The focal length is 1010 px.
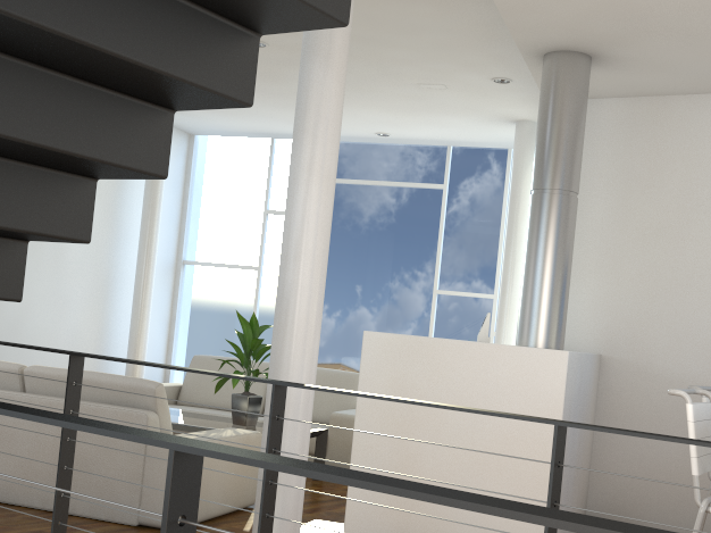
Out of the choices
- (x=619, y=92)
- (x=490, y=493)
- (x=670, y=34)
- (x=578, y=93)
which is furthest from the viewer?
(x=619, y=92)

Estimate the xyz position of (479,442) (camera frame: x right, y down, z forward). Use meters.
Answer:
(0.44, 0.63, 3.55)

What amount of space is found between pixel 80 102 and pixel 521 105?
4743 mm

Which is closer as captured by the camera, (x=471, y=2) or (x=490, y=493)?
(x=490, y=493)

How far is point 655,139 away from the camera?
5.22 metres

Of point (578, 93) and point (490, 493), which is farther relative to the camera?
point (578, 93)

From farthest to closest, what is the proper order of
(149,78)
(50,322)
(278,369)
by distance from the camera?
(50,322)
(278,369)
(149,78)

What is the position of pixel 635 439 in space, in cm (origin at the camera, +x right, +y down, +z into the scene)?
(143, 88, 510)

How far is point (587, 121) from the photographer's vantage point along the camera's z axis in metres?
5.43

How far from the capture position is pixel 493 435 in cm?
354

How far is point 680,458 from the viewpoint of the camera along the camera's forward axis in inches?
195

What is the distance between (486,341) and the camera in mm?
5048

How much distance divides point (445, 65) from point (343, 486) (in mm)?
2454

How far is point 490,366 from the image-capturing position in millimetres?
3562

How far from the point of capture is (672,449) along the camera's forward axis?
196 inches

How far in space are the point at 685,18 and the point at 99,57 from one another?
2777 mm

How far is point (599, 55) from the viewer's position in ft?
15.2

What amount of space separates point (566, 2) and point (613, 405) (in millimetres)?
2176

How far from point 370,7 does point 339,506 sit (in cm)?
241

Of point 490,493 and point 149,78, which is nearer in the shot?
point 149,78

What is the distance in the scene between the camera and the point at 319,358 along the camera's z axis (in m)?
8.44

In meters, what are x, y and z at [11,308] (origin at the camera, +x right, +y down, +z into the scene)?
(-2.29, 0.28, 6.72)

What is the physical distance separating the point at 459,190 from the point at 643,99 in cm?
302
